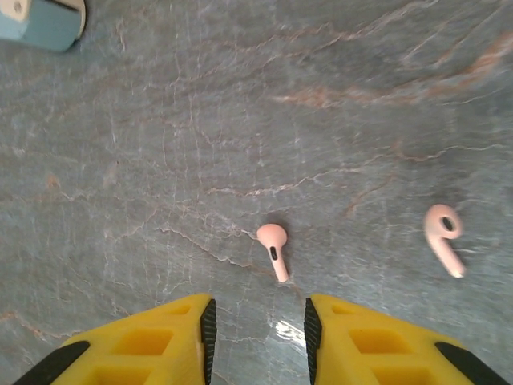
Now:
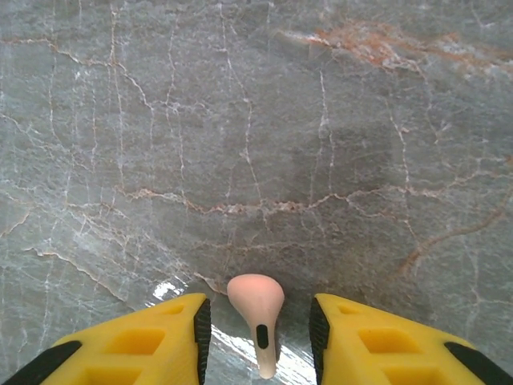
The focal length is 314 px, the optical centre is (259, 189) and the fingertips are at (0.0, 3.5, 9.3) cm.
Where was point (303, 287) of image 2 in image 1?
[297, 230]
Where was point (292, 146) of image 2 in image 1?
[283, 155]
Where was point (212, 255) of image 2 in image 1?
[249, 219]
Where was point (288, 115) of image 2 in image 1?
[279, 139]
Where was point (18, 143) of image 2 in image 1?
[149, 172]
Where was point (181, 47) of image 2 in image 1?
[224, 112]
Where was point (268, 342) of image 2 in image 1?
[277, 256]
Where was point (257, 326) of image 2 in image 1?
[270, 247]
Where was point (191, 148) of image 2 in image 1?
[233, 163]
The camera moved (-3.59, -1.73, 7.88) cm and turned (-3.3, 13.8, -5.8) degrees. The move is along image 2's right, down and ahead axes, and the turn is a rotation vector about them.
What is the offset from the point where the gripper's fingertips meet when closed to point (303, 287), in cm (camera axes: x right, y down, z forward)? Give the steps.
Match in image 1: (297, 230)
Lens distortion: small
With the camera's turn undone = (297, 230) rotated by (3.3, -13.8, 5.8) degrees = (218, 211)
Disparity in x = 218 − 303 = -85 px
Pixels from centre = 218 − 259 = -41 px
Depth = (focal length × move right − pixels from centre × move ahead) / disparity = (314 × (-3.59) − (-41) × 7.88) / (-85) = (-1127.26 − (-323.08)) / (-85) = -804.18 / (-85) = 9.5 cm
Right of the camera = (x − centre x) × depth / focal length = (303 − 259) × 9.5 / 314 = 1.3 cm
Down from the camera = (y − centre y) × depth / focal length = (287 − 189) × 9.5 / 314 = 3.0 cm
Offset = (right, down, depth) − fingertips = (1.3, 3.0, 9.5) − (0.0, 3.5, 9.3) = (1.3, -0.5, 0.2) cm
Would closing now pinch that exact spot? yes
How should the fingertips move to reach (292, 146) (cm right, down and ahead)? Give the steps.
Match in image 1: (283, 155)
Lens distortion: small
With the camera's turn undone = (283, 155) rotated by (3.3, -13.8, 5.8) degrees = (211, 135)
Disparity in x = 211 − 292 = -81 px
Pixels from centre = 211 − 259 = -48 px
Depth = (focal length × move right − pixels from centre × move ahead) / disparity = (314 × (-3.59) − (-48) × 7.88) / (-81) = (-1127.26 − (-378.24)) / (-81) = -749.02 / (-81) = 9.2 cm
Right of the camera = (x − centre x) × depth / focal length = (292 − 259) × 9.2 / 314 = 1.0 cm
Down from the camera = (y − centre y) × depth / focal length = (146 − 189) × 9.2 / 314 = -1.3 cm
Offset = (right, down, depth) − fingertips = (1.0, -1.3, 9.2) − (0.0, 3.5, 9.3) = (1.0, -4.8, -0.1) cm
Would closing now pinch that exact spot? no
